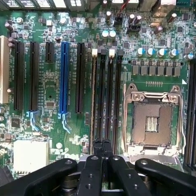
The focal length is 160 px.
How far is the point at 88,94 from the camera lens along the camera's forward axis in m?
0.21

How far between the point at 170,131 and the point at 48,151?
163 millimetres

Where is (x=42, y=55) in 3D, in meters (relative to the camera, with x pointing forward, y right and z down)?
(0.209, -0.073, -0.057)

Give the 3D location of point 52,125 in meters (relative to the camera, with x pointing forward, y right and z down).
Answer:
(0.213, -0.062, 0.037)

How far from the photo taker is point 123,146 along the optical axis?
0.21 meters

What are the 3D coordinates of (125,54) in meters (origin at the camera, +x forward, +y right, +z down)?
(0.210, 0.035, -0.056)

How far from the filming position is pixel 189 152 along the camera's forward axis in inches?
8.31

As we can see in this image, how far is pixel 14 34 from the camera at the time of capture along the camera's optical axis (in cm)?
20.6

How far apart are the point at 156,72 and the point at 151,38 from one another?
0.04 m

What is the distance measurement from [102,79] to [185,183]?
0.15 metres

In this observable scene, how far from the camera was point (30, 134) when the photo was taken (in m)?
0.21

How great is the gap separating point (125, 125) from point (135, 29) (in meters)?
0.12

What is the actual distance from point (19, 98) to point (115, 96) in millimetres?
125

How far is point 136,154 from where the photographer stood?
21.0cm

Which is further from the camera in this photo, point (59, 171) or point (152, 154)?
point (152, 154)

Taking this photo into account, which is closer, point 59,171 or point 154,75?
point 59,171

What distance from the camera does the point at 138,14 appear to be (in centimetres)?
20.8

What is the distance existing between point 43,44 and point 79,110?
0.10 metres

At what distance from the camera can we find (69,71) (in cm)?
21.0

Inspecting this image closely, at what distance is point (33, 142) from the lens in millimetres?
209
